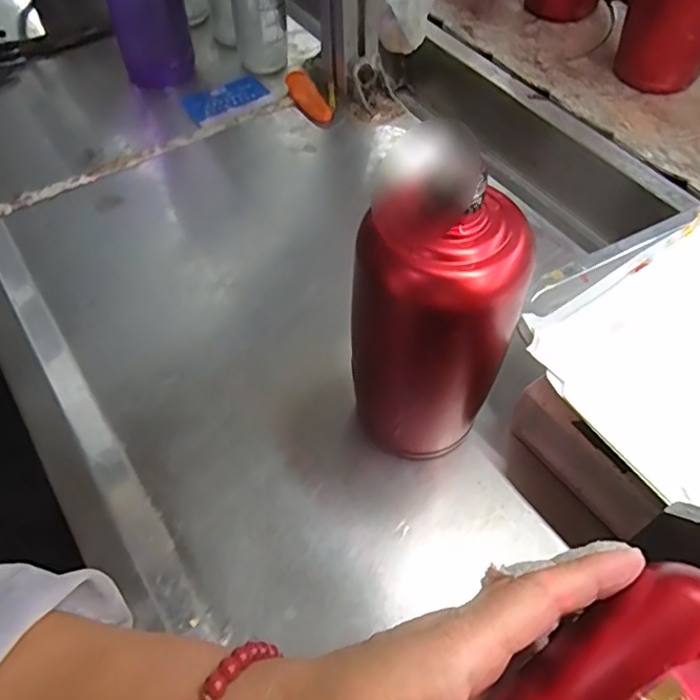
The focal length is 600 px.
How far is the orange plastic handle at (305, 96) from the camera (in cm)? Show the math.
Opposite edges: (290, 71), (326, 124)
True span ~ 6.5 cm
Apparent span = sqrt((326 - 290)**2 + (124 - 71)**2) = 64 px
Distance = focal length * true span / apparent span = 600 * 6.5 / 64 = 60.9 cm
